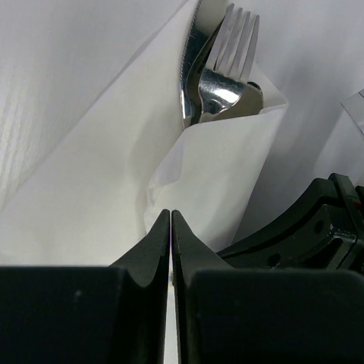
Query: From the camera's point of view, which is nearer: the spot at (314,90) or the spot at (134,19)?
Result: The spot at (134,19) is the nearer one.
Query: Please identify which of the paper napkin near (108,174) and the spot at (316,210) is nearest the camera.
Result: Pretty sure it's the spot at (316,210).
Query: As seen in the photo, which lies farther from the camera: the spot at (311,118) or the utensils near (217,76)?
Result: That would be the spot at (311,118).
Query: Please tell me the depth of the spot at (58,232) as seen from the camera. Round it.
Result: Looks like 8 in.
